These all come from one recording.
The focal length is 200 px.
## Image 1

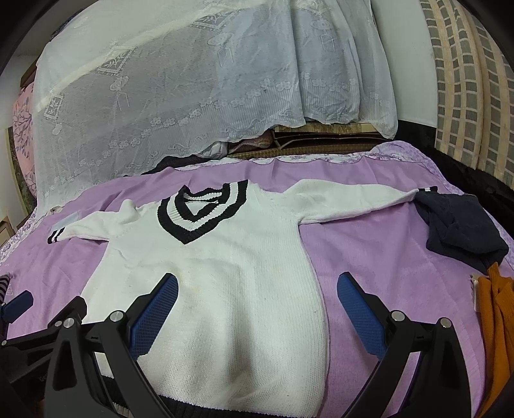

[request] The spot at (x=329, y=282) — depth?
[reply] The estimated depth of the spot at (x=329, y=282) from the camera is 0.203 m.
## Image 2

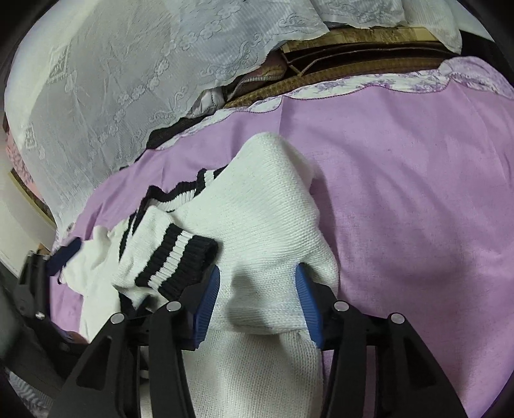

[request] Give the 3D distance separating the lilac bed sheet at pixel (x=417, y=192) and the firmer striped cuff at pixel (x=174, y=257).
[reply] distance from the lilac bed sheet at pixel (x=417, y=192) to the firmer striped cuff at pixel (x=174, y=257) is roughly 0.194 m
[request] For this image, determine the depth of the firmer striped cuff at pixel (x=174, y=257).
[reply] The camera sees the firmer striped cuff at pixel (x=174, y=257) at a depth of 0.147 m.
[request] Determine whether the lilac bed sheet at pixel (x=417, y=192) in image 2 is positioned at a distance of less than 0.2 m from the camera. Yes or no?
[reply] yes
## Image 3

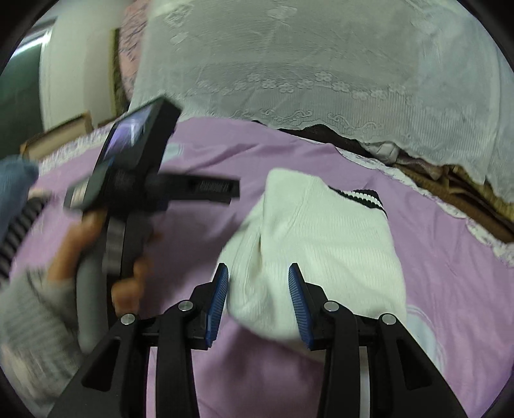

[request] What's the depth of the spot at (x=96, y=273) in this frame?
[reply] From where the picture was taken, the spot at (x=96, y=273) is about 0.098 m away.
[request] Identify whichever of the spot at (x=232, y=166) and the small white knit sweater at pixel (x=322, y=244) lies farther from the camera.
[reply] Of the pair the spot at (x=232, y=166) and the small white knit sweater at pixel (x=322, y=244), the one farther out is the spot at (x=232, y=166).
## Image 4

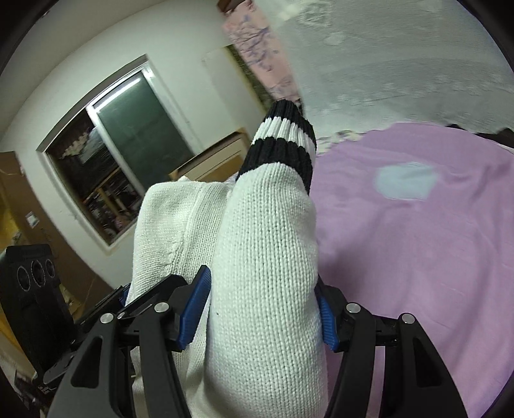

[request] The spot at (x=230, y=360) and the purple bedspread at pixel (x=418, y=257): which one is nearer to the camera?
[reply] The spot at (x=230, y=360) and the purple bedspread at pixel (x=418, y=257) differ in depth, and the closer of them is the spot at (x=230, y=360).
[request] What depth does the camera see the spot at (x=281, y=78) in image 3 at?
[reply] From the lens, the spot at (x=281, y=78) in image 3 is about 0.506 m away.
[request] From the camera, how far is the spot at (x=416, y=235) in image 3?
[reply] From where the picture was taken, the spot at (x=416, y=235) in image 3 is about 0.257 m away.
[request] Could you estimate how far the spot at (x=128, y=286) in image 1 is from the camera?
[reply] Measured from the camera, the spot at (x=128, y=286) in image 1 is 0.211 m away.
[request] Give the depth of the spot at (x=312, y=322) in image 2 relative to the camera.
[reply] From the look of it, the spot at (x=312, y=322) in image 2 is 0.076 m from the camera.
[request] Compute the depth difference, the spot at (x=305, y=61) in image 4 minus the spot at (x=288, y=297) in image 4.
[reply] Subtracting the depth of the spot at (x=288, y=297) in image 4 from that of the spot at (x=305, y=61) in image 4 gives 0.579 m.
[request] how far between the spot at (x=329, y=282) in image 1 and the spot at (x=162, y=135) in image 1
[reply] The Euclidean distance from the spot at (x=329, y=282) in image 1 to the spot at (x=162, y=135) in image 1 measures 0.767 m.
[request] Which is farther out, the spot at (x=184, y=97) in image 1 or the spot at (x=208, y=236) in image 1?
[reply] When the spot at (x=184, y=97) in image 1 and the spot at (x=208, y=236) in image 1 are compared by camera distance, the farther is the spot at (x=184, y=97) in image 1.
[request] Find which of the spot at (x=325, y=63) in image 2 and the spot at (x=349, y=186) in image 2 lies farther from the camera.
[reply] Looking at the spot at (x=325, y=63) in image 2 and the spot at (x=349, y=186) in image 2, the one further back is the spot at (x=325, y=63) in image 2.
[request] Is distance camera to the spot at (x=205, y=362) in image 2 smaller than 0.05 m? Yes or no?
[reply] no
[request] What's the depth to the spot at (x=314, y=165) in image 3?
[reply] The spot at (x=314, y=165) in image 3 is at a depth of 0.398 m.
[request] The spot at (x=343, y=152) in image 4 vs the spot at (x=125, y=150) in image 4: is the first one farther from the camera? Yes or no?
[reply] no
